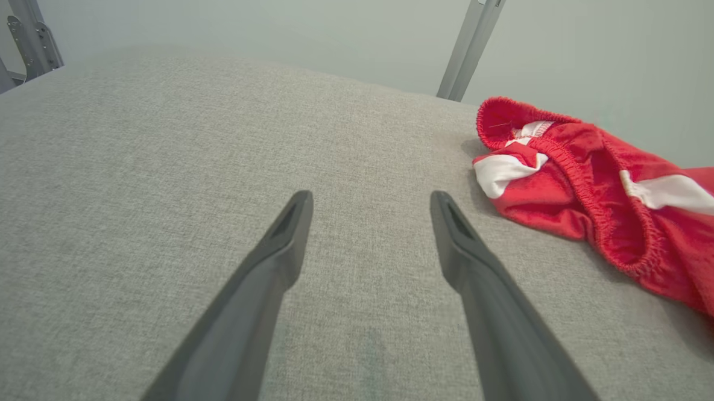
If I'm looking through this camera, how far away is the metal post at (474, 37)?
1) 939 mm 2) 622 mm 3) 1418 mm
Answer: 2
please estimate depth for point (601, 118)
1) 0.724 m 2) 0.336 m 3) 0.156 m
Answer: 1
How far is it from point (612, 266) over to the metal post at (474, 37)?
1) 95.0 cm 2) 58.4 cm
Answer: 2
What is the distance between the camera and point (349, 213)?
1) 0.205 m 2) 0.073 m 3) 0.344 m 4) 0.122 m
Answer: 1
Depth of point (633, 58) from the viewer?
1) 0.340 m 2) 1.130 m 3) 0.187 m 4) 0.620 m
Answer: 4
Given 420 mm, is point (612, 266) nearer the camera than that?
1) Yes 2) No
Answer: 1
